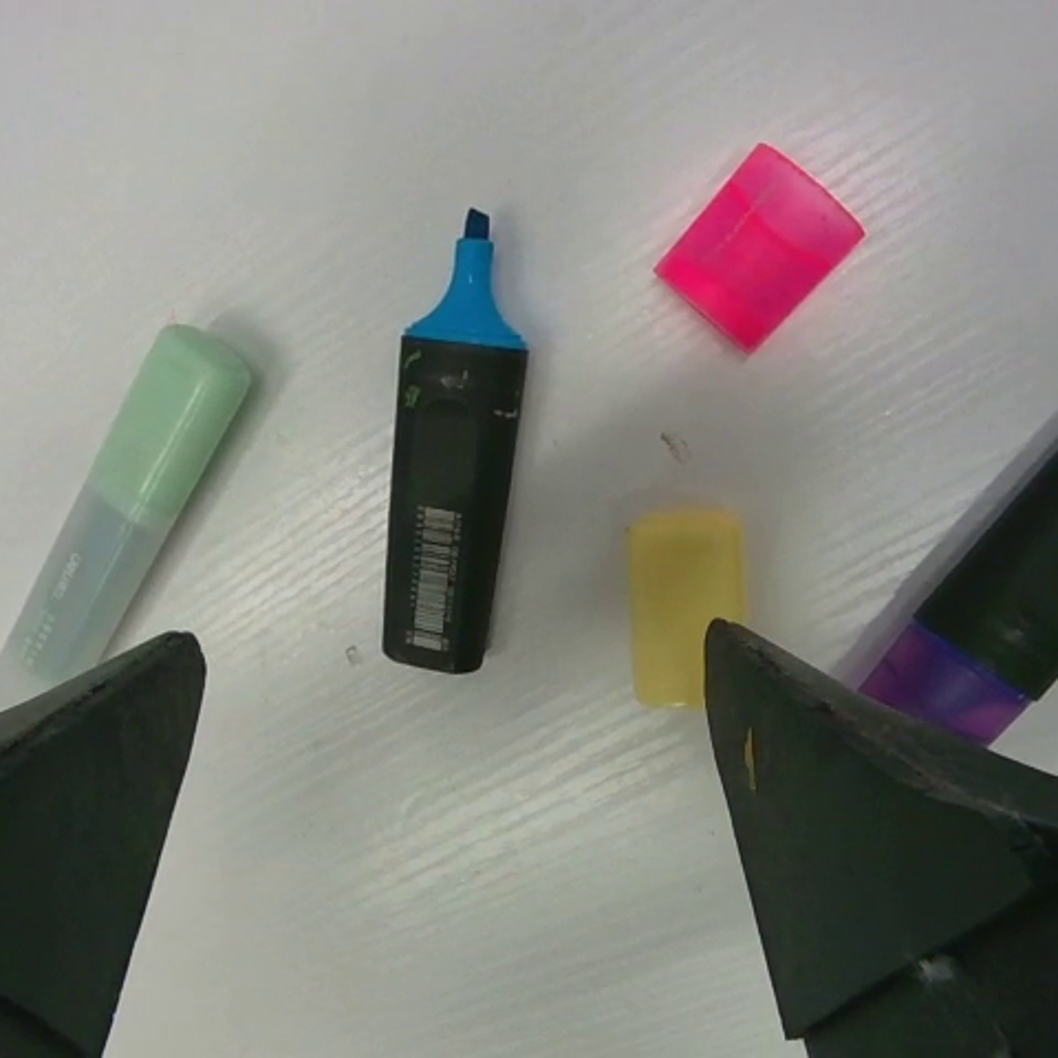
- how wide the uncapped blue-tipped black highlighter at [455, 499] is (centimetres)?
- ~2.6 centimetres
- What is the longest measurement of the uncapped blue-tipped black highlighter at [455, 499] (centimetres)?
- ~9.9 centimetres
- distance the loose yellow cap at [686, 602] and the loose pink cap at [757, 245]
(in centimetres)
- ~7.1 centimetres
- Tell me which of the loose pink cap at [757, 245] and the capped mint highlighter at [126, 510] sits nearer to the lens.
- the loose pink cap
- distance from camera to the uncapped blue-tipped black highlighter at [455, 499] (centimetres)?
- ~18.7 centimetres
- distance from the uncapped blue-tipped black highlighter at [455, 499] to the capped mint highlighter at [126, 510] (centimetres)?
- ~8.0 centimetres
